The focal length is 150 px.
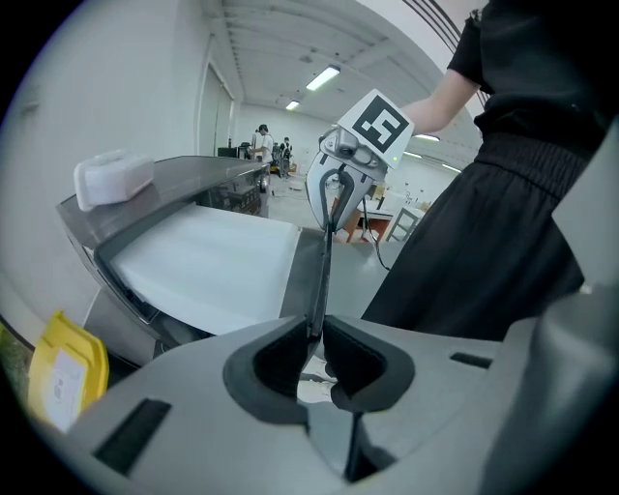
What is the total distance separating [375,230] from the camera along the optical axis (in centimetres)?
196.2

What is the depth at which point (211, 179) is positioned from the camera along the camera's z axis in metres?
0.255

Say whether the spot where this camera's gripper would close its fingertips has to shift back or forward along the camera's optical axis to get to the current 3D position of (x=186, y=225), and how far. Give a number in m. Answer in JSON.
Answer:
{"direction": "forward", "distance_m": 0.064}

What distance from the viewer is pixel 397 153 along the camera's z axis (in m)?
0.148

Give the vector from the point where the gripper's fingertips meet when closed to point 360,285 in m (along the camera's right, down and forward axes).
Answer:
(0.462, 0.339, 1.223)

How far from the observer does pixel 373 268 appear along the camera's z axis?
5.179 ft

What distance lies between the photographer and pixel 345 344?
0.079m

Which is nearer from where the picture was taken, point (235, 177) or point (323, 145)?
point (323, 145)

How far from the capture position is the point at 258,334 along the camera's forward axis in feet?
0.229

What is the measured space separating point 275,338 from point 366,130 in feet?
0.705

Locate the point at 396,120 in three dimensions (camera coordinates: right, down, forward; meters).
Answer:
(0.098, -0.145, 0.124)

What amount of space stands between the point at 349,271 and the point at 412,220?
2.090 meters

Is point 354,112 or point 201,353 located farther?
point 354,112

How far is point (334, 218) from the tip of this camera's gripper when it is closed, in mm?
147

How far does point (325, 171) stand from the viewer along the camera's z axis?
189 millimetres

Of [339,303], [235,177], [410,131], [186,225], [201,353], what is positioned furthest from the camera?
[339,303]

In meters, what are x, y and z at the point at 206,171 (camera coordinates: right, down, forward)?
(-0.265, -0.186, 0.299)

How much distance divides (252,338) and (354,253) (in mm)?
1748

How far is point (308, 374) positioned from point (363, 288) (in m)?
0.905

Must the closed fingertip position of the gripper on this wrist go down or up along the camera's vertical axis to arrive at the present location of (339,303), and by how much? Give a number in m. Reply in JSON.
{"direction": "down", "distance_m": 0.430}

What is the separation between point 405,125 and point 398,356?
0.711ft

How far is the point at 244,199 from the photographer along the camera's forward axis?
1.176 ft

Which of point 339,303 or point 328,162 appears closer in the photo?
point 328,162

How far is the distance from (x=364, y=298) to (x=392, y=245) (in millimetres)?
1504

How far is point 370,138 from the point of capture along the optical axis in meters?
0.145

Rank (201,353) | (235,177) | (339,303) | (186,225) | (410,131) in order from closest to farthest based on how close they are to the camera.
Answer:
1. (201,353)
2. (410,131)
3. (186,225)
4. (235,177)
5. (339,303)

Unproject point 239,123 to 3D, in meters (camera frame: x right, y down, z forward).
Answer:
(-2.206, -3.742, 3.430)
